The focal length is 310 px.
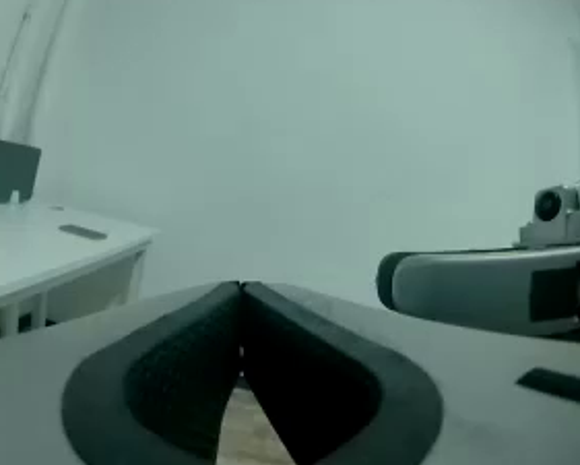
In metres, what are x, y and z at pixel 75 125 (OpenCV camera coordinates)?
(-1.076, -0.486, 1.270)

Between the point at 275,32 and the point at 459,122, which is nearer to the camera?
the point at 275,32

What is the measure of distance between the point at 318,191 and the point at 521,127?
3.960 feet

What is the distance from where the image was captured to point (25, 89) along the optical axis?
1.02 metres

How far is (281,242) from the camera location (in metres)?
1.48

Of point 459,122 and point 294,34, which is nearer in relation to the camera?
point 294,34

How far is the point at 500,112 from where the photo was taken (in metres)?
1.49

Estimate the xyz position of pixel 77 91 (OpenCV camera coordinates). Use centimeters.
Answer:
(-108.3, -66.3, 124.3)

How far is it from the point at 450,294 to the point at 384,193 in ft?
4.78

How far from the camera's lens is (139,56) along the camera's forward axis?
1.26 m

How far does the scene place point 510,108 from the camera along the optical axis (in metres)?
1.49

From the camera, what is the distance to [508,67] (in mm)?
1452

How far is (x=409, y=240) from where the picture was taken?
153.4 centimetres

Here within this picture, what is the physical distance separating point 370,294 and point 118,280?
1.20 metres

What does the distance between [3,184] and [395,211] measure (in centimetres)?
174.0

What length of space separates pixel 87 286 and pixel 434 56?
2.15m

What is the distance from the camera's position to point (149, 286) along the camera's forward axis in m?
1.45

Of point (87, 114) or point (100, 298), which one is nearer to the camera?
point (87, 114)

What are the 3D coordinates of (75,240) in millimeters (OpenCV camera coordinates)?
(-678, 62, 883)

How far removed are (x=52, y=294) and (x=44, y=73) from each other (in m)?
1.15

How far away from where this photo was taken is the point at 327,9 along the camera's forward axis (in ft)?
4.34
